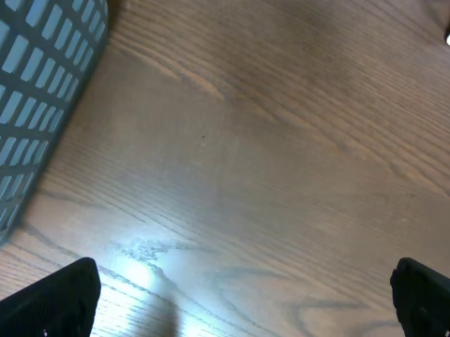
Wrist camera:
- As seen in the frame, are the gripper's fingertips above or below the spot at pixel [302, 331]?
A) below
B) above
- B) above
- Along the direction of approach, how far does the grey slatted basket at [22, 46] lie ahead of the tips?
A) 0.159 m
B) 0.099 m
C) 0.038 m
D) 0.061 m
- A) 0.159 m
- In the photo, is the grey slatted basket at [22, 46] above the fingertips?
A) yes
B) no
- A) yes
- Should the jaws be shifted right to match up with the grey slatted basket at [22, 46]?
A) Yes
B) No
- B) No
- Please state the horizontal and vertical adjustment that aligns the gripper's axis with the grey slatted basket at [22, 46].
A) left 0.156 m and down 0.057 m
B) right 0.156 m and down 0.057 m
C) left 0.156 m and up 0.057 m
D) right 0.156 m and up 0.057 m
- C) left 0.156 m and up 0.057 m
